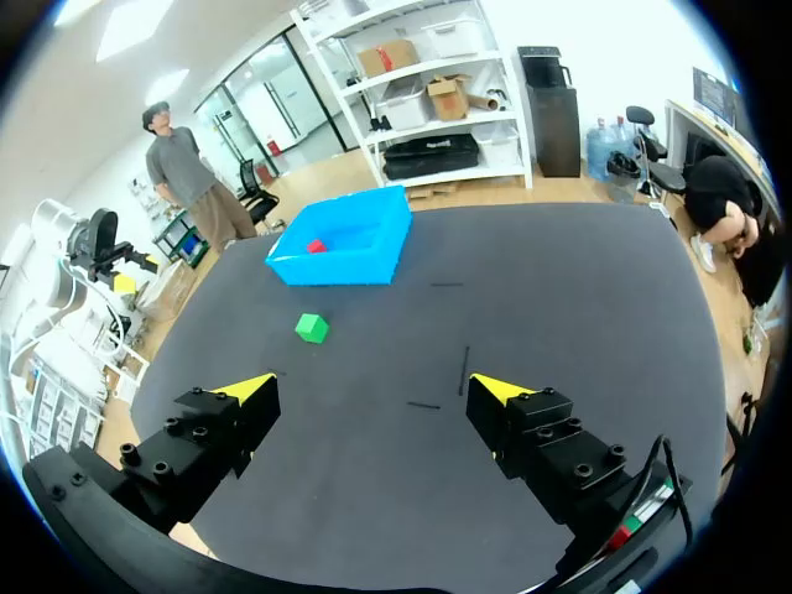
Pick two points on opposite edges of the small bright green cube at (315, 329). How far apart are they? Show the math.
True size: about 4.6 cm
Endpoints: (298, 321), (327, 335)
Size in the image = sqrt((327 - 298)^2 + (335 - 321)^2) = 32 px
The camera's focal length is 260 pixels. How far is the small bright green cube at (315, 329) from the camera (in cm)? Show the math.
Distance from the camera = focal length * true size / size in the image = 260 * 4.6 / 32 = 37.4 cm
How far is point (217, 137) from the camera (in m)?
3.06
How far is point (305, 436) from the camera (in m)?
0.27
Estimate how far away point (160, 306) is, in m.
2.11
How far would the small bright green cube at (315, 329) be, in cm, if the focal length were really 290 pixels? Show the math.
Distance from the camera = focal length * true size / size in the image = 290 * 4.6 / 32 = 41.7 cm
